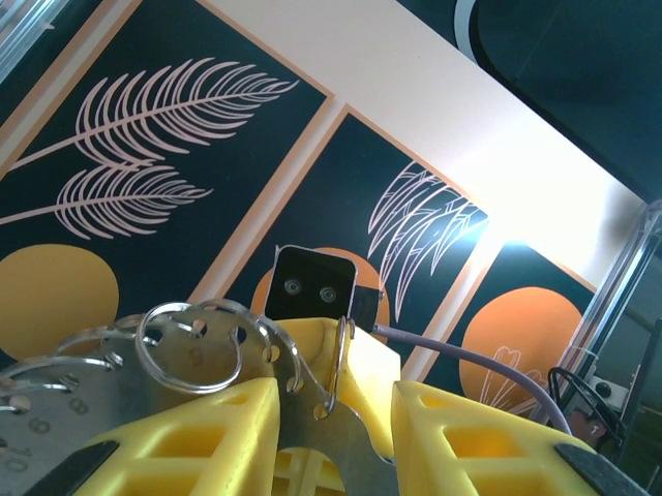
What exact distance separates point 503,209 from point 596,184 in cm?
19.6

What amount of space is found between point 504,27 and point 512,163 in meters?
2.00

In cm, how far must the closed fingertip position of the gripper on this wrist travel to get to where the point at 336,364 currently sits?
1.3

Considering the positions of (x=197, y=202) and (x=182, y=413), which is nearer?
(x=182, y=413)

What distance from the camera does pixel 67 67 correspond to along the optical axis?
1.938ft

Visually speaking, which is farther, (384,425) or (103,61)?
(103,61)

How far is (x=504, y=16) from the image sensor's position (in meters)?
2.25

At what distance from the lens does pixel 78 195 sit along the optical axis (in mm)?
592

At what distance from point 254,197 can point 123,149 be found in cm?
20.5

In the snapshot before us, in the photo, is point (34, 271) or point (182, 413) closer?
point (182, 413)

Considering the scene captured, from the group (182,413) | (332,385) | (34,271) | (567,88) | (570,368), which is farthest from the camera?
(567,88)

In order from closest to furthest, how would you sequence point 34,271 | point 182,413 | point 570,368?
1. point 182,413
2. point 34,271
3. point 570,368

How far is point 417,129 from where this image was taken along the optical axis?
0.68 metres

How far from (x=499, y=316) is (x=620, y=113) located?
2.37 meters

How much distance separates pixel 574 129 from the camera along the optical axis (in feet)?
7.64

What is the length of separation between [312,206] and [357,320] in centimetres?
45.3

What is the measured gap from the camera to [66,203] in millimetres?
589

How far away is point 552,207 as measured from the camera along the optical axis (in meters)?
0.73

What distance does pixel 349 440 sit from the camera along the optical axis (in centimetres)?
10.6

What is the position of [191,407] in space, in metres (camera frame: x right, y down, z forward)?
(-0.026, 0.029, 0.076)

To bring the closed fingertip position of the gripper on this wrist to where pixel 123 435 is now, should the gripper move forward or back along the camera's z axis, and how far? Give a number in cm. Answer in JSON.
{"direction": "back", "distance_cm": 2.7}

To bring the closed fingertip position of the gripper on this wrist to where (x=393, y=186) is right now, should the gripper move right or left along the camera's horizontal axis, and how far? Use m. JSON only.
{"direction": "right", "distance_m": 0.105}

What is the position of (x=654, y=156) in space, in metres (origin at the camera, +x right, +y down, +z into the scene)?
(1.931, -0.557, 2.404)

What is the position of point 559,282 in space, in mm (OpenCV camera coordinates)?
(412, 58, 728)

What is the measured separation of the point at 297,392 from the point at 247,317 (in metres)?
0.02

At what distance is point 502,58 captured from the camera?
7.385 feet

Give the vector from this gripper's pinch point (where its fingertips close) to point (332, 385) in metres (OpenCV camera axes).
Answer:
(0.000, 0.001, 0.011)
